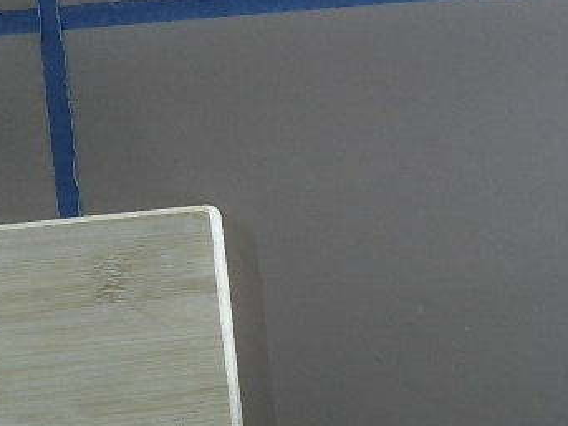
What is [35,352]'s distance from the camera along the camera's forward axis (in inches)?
12.28

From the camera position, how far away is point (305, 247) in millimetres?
327

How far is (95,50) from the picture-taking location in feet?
1.081

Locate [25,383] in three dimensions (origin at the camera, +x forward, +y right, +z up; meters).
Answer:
(0.312, -0.099, -0.066)

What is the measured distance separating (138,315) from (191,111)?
86 mm

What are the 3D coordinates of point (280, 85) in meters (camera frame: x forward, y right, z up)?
(0.328, -0.001, 0.054)

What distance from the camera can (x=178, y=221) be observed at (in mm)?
312

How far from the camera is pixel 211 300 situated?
0.311 meters

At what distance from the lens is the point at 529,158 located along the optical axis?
1.070ft

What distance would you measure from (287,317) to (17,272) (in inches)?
4.22

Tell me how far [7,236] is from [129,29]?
97mm

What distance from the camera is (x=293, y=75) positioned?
0.328 meters

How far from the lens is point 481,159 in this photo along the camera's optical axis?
0.326 metres

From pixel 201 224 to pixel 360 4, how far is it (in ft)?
0.378

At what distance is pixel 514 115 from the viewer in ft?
1.070

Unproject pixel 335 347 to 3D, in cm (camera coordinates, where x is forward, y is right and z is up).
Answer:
(32.7, 2.2, -5.7)

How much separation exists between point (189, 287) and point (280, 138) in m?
0.073

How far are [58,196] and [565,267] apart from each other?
216 millimetres
